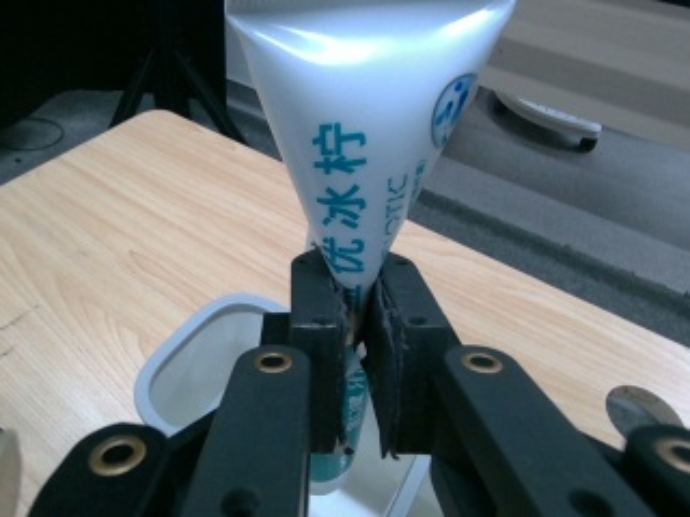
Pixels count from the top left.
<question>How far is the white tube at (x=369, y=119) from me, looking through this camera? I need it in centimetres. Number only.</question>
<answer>6.4</answer>
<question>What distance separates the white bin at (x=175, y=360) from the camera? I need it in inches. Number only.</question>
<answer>8.0</answer>
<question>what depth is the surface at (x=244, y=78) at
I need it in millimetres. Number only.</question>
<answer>1618</answer>
